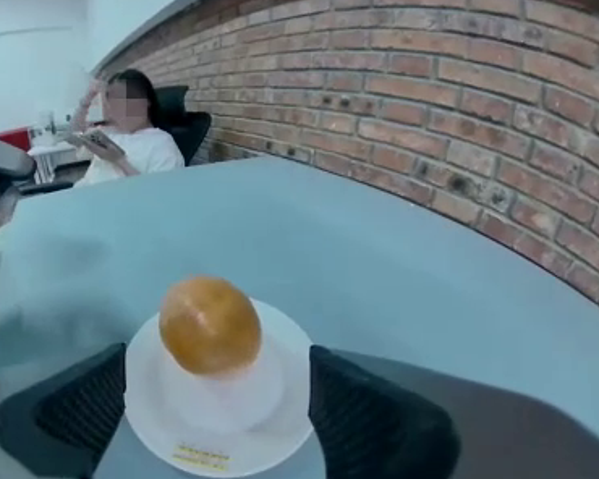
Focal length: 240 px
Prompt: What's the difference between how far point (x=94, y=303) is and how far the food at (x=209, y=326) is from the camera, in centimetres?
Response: around 5 centimetres

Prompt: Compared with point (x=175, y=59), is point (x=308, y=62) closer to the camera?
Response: yes

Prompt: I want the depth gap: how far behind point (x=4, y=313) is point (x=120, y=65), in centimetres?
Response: around 146 centimetres

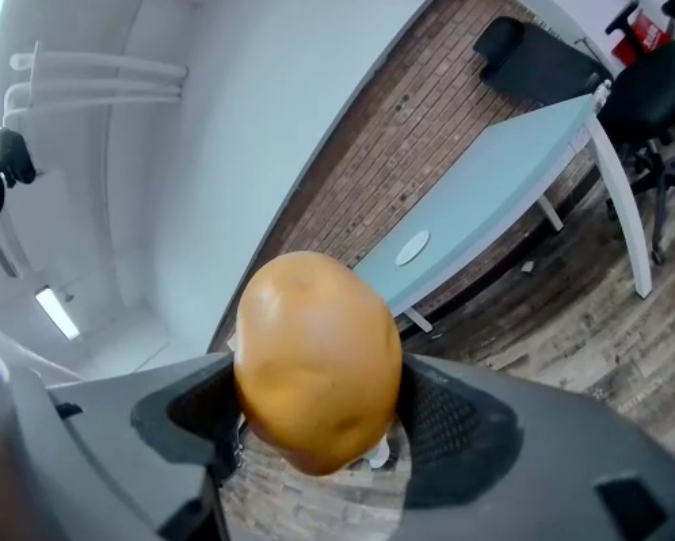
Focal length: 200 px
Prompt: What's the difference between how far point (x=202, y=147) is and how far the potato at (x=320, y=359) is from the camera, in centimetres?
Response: around 116 centimetres

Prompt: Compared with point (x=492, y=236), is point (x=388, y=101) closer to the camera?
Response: no

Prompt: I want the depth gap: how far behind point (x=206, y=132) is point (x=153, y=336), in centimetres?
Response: around 146 centimetres

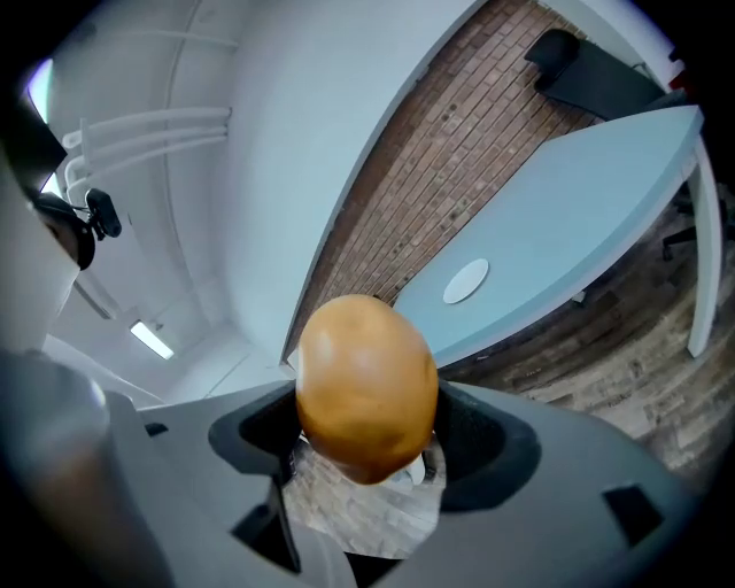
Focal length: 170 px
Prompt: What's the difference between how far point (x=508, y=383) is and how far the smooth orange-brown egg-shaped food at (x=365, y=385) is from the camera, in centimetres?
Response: around 67 centimetres

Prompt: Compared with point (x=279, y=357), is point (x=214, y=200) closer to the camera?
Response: yes

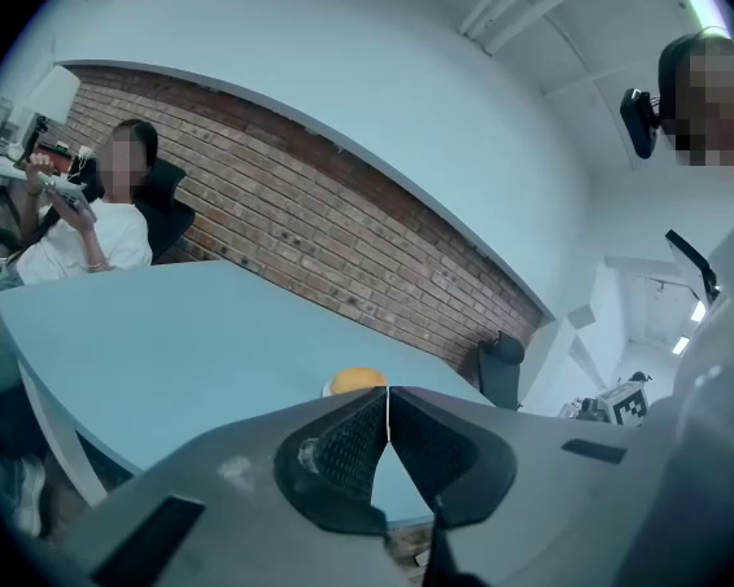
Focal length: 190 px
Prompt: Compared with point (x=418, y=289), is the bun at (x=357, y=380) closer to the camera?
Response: yes

